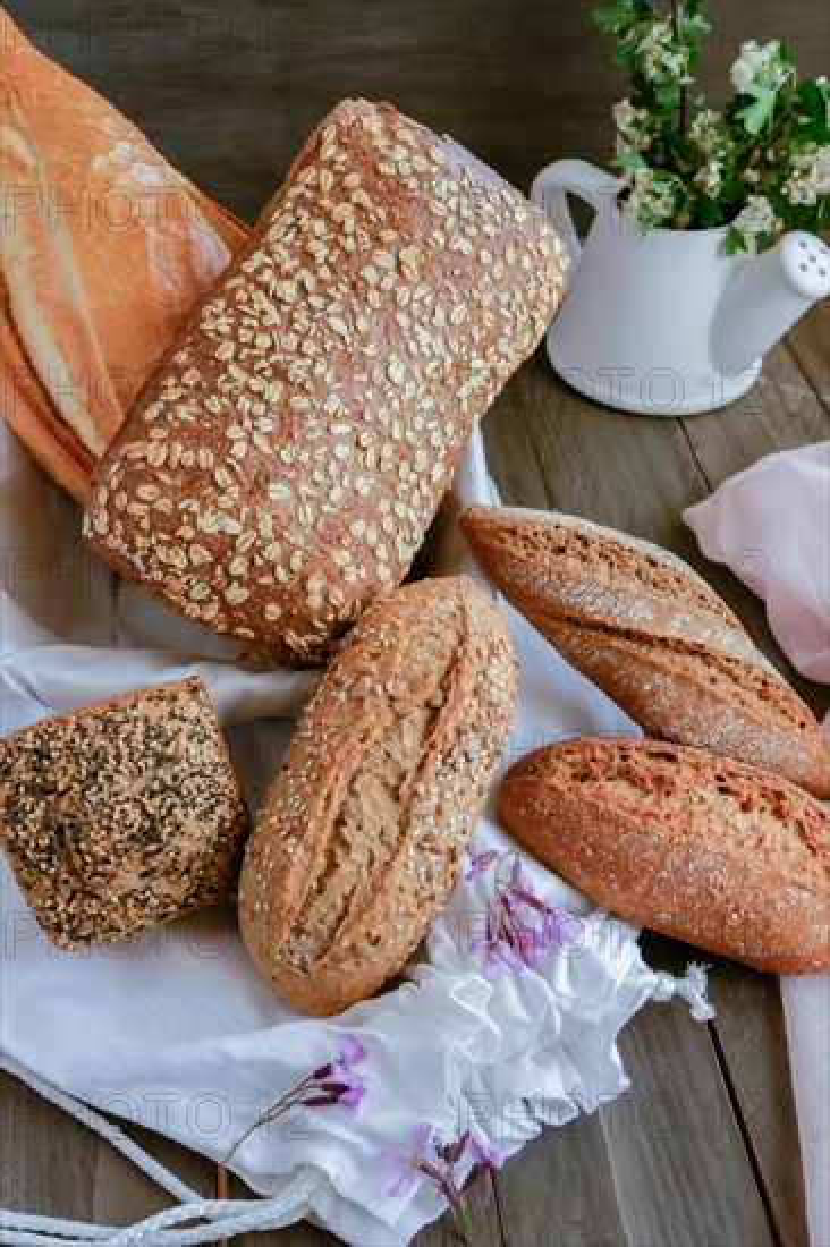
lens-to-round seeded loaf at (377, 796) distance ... 69.1 centimetres.
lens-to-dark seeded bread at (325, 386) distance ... 73.1 centimetres.
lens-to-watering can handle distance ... 92.0 centimetres.
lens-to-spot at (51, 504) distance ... 81.5 centimetres.
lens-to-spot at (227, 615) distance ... 73.3 centimetres.
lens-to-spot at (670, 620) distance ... 76.6 centimetres.
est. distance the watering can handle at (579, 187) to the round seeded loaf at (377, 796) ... 35.4 centimetres.
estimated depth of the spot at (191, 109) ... 97.2 centimetres.
